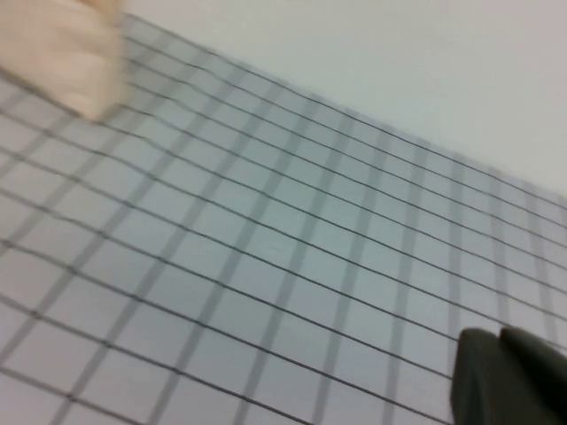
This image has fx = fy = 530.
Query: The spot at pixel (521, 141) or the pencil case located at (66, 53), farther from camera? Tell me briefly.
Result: The spot at pixel (521, 141) is deeper.
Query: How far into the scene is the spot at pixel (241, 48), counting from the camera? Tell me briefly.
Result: I'd say 69.3 cm.
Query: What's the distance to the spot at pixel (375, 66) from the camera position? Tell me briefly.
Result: Close to 67.7 cm.
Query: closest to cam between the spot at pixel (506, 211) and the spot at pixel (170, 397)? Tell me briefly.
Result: The spot at pixel (170, 397) is the nearer one.
